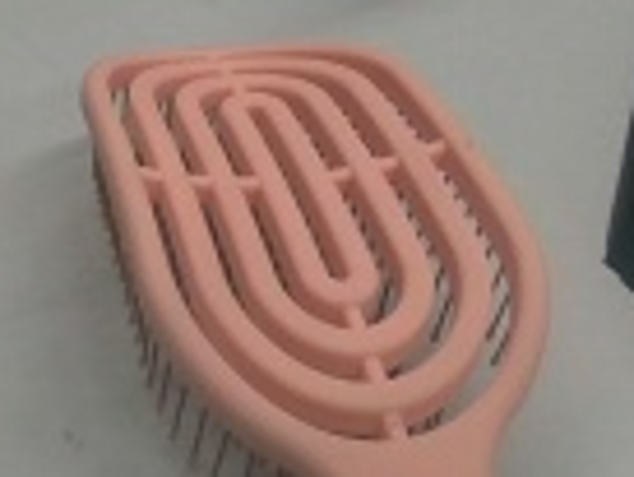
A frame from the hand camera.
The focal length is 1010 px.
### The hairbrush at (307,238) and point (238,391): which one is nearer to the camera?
point (238,391)

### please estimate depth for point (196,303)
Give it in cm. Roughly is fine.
roughly 16cm

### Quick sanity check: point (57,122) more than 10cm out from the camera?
yes

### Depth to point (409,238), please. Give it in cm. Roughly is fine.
roughly 18cm

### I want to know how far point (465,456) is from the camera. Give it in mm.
roughly 157mm

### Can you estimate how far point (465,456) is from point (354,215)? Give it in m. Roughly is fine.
roughly 0.05m

